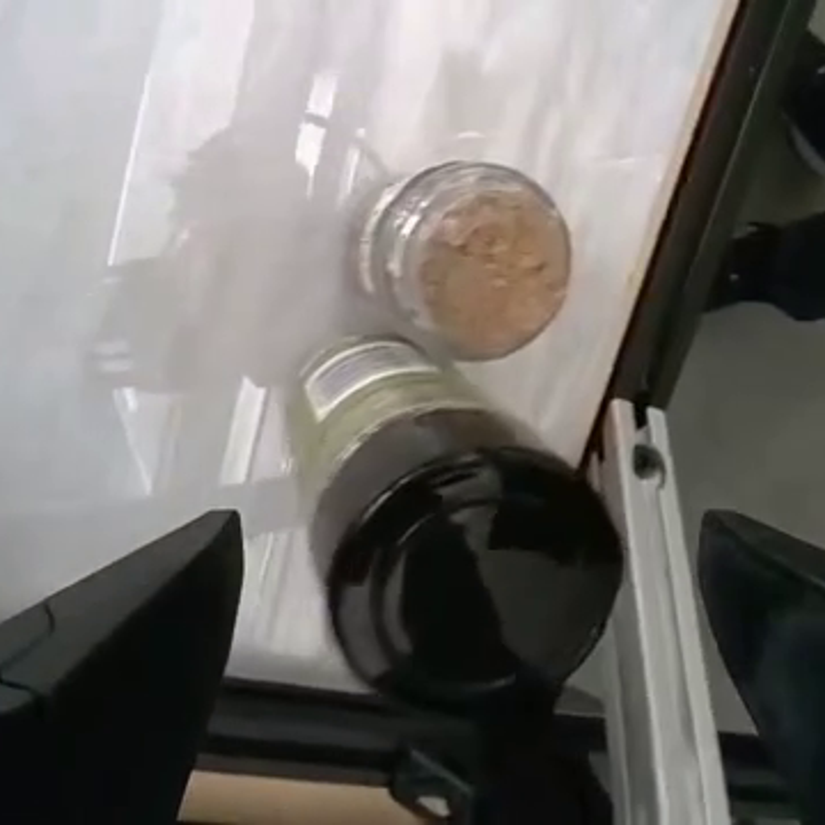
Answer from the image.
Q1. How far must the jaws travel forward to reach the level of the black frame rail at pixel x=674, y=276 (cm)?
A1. Around 12.2 centimetres forward.

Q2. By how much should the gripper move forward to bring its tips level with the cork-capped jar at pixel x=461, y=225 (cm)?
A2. 4.6 centimetres in the pointing direction.

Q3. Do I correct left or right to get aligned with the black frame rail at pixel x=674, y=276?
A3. Easy: right.

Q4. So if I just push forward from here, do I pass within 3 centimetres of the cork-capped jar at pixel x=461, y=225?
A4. No

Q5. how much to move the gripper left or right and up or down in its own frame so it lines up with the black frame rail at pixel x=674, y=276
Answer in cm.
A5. The gripper should go 6.7 centimetres right and 2.1 centimetres up.

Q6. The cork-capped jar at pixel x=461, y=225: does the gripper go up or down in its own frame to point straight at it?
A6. In the gripper's frame, the vertical direction toward the cork-capped jar at pixel x=461, y=225 is up.

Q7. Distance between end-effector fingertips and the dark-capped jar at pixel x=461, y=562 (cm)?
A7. About 0.7 centimetres straight-line.

